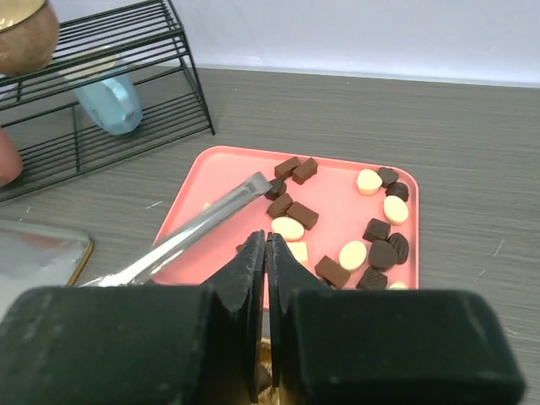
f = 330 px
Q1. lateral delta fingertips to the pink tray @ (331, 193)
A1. Right: 8.0cm

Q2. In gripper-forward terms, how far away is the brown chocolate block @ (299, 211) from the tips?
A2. 17.1cm

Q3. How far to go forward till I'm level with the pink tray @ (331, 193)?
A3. 20.6cm

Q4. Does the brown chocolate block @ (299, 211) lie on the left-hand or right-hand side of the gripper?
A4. Right

